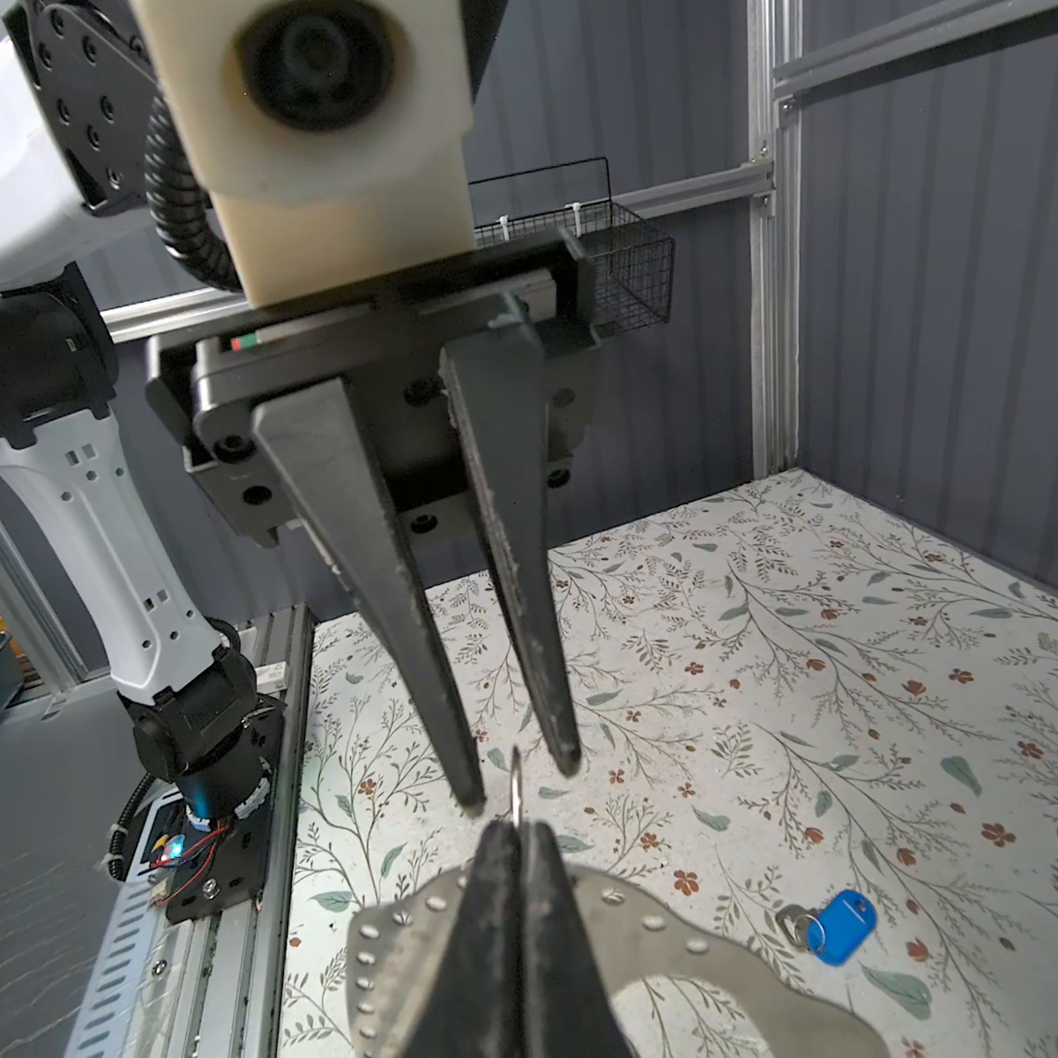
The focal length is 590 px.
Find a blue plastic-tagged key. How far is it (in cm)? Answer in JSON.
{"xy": [843, 927], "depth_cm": 35.1}
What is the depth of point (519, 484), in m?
0.12
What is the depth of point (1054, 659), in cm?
48.8
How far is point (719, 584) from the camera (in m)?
0.67
